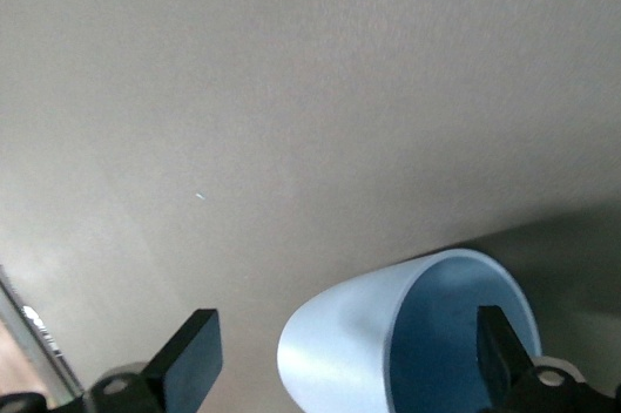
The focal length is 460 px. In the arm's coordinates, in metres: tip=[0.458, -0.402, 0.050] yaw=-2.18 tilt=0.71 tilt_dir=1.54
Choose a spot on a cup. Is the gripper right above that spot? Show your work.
Cup: at (341, 364)
Spot straight below the gripper: (350, 337)
Offset right in the picture ~ 0.002 m
Offset up in the picture ~ -0.005 m
Picture right, in the arm's axes = (cos(yaw), sin(yaw)) = (cos(-2.18), sin(-2.18)) = (-0.572, -0.820)
Picture up, in the arm's axes = (-sin(yaw), cos(yaw)) = (0.820, -0.572)
Move = offset right * picture right + offset up * picture up = 0.002 * (-0.572, -0.820) + (-0.005) * (0.820, -0.572) = (-0.005, 0.001) m
Goal = tip + move = (0.458, -0.402) + (-0.005, 0.001) = (0.453, -0.401) m
Length of the move = sqrt((-0.005)**2 + 0.001**2) = 0.005 m
Lined up (within 0.02 m)? 0.005 < 0.02, so yes
